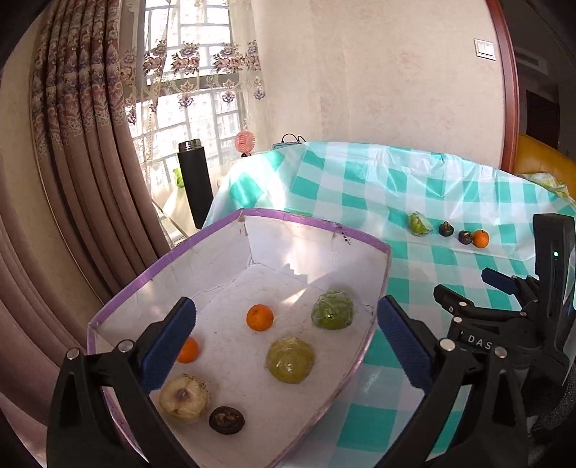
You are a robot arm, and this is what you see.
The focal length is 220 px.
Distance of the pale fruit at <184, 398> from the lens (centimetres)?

17.8cm

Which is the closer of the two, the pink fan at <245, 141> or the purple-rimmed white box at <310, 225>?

the purple-rimmed white box

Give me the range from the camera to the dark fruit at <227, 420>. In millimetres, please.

167mm

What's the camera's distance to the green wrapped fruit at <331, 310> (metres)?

0.278m

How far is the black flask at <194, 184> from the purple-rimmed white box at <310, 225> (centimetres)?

30.6cm

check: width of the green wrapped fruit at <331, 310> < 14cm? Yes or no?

yes

